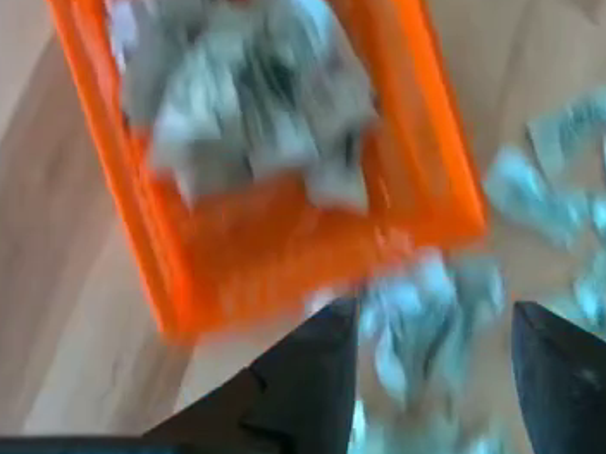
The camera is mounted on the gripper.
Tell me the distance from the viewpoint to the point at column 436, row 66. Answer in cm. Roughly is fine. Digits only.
18

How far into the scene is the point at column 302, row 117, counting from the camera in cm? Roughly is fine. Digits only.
20

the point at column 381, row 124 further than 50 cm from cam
no

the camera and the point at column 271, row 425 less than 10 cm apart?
yes

